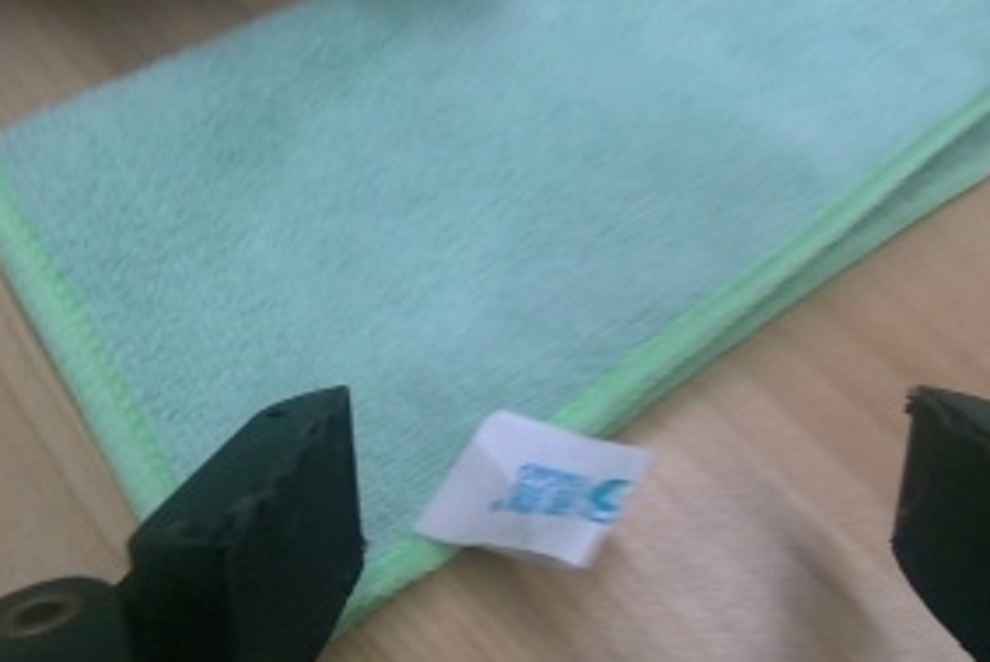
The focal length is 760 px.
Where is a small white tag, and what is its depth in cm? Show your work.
Position in the image: (529, 502)
Endpoints: (451, 470), (616, 515)
Size in the image = √((616 - 451)² + (515 - 470)²) = 171 px
Real size ≈ 2.7 cm
Depth = focal length · real size / size in the image = 760 · 2.7 / 171 = 12.0 cm
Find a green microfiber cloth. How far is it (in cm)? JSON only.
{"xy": [463, 197], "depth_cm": 15.7}
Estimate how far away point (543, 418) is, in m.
0.133
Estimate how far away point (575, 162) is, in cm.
15.8
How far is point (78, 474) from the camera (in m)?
0.132
